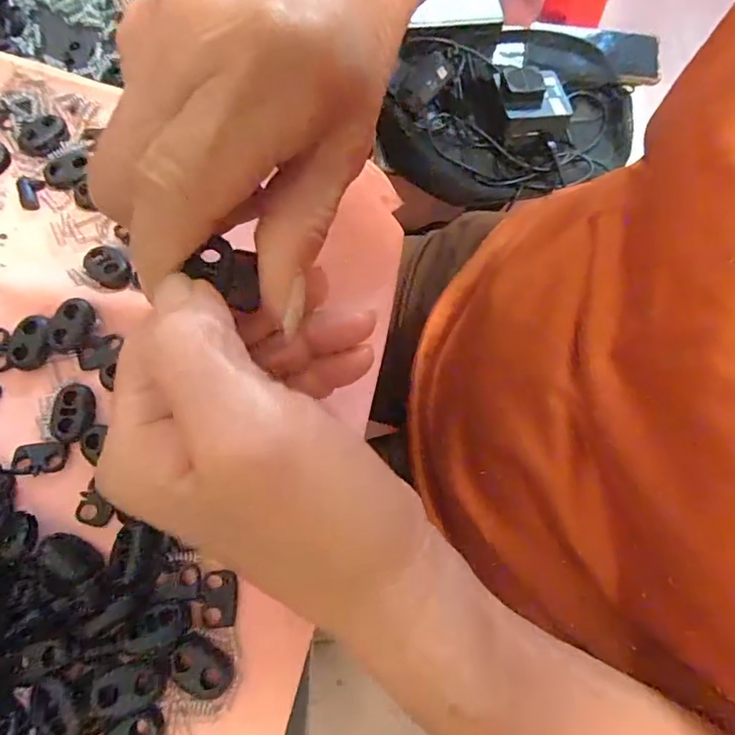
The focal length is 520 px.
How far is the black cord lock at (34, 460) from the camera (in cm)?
18.9
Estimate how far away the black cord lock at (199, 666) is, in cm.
17.0
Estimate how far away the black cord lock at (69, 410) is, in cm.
19.5
